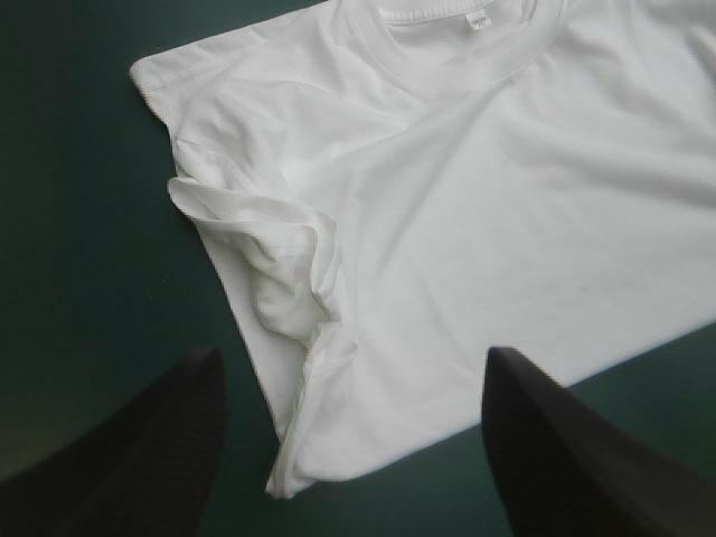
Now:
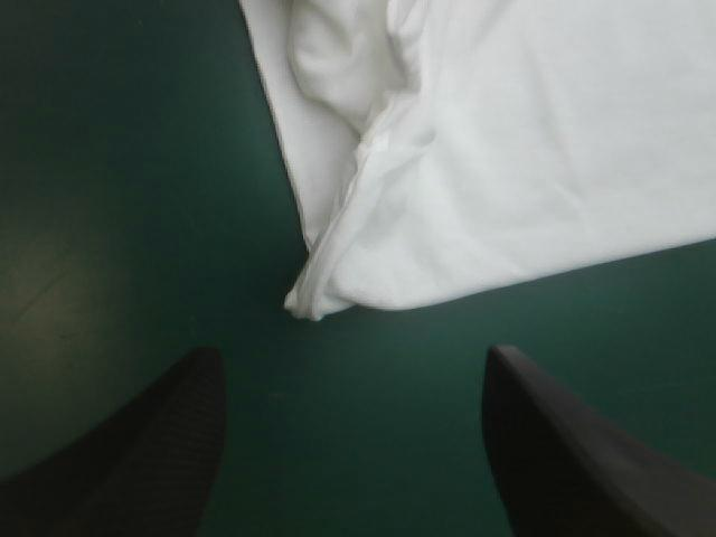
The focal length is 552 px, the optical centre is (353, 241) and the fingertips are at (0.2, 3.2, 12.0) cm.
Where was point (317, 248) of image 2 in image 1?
[284, 441]
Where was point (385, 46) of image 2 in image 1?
[312, 297]
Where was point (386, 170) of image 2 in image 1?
[325, 378]
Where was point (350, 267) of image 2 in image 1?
[309, 453]
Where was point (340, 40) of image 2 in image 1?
[286, 290]
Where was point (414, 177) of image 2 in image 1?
[348, 376]
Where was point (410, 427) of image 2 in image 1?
out of view
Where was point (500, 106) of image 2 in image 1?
[403, 314]
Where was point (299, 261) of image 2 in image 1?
[274, 452]
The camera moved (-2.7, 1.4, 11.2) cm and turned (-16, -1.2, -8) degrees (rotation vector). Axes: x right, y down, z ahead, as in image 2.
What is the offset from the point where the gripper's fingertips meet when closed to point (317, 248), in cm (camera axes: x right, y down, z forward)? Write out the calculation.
Match in image 1: (284, 441)
Lens distortion: small
Without the rotation = (284, 441) rotated by (16, 1.2, 8) degrees = (284, 269)
Parallax in x = 284 - 317 = -33 px
Pixels from centre = 284 - 353 = -69 px
Depth = (focal length · move right - pixels from centre · move ahead) / parallax = (552 · (-2.7) - (-69) · 11.2) / (-33) = (-1490.4 - (-772.8)) / (-33) = -717.6 / (-33) = 21.7 cm
Right of the camera = (x - centre x) · depth / focal length = (317 - 353) · 21.7 / 552 = -1.4 cm
Down from the camera = (y - centre y) · depth / focal length = (248 - 241) · 21.7 / 552 = 0.3 cm
Offset = (right, down, depth) - fingertips = (-1.4, 0.3, 21.7) - (0.2, 3.2, 12.0) = (-1.6, -2.9, 9.7) cm
Between the fingers? no
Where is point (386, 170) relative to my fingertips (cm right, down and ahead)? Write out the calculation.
Match in image 1: (325, 378)
Lens distortion: small
Without the rotation = (325, 378) rotated by (16, 1.2, 8) degrees = (330, 217)
Parallax in x = 330 - 386 = -56 px
Pixels from centre = 330 - 353 = -23 px
Depth = (focal length · move right - pixels from centre · move ahead) / parallax = (552 · (-2.7) - (-23) · 11.2) / (-56) = (-1490.4 - (-257.6)) / (-56) = -1232.8 / (-56) = 22.0 cm
Right of the camera = (x - centre x) · depth / focal length = (386 - 353) · 22.0 / 552 = 1.3 cm
Down from the camera = (y - centre y) · depth / focal length = (170 - 241) · 22.0 / 552 = -2.8 cm
Offset = (right, down, depth) - fingertips = (1.3, -2.8, 22.0) - (0.2, 3.2, 12.0) = (1.1, -6.0, 10.0) cm
Between the fingers? no
